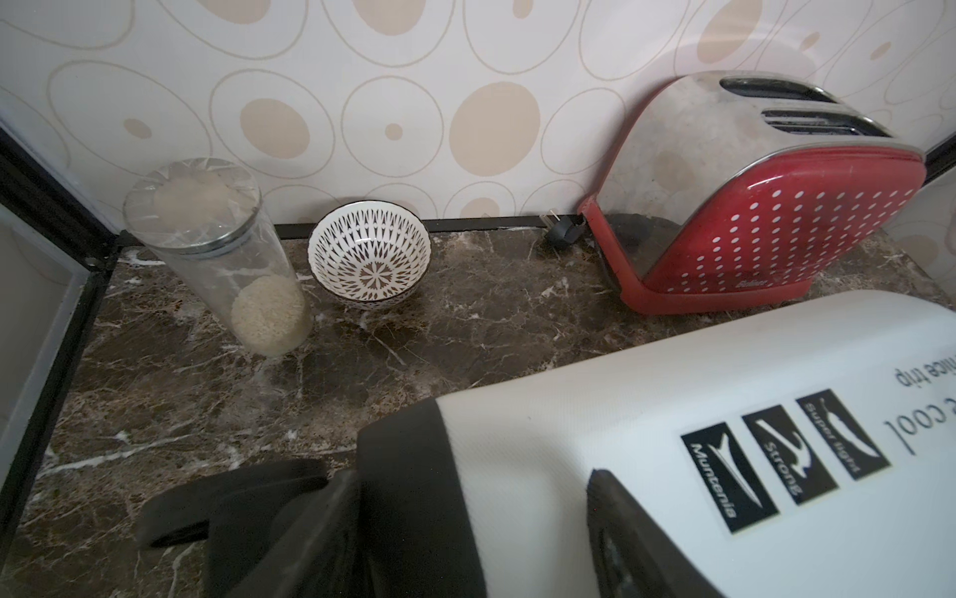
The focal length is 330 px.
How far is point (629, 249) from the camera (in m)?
0.391
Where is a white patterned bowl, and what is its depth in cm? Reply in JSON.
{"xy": [370, 245], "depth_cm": 36.3}
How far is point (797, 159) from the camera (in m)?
0.271
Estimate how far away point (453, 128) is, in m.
0.361
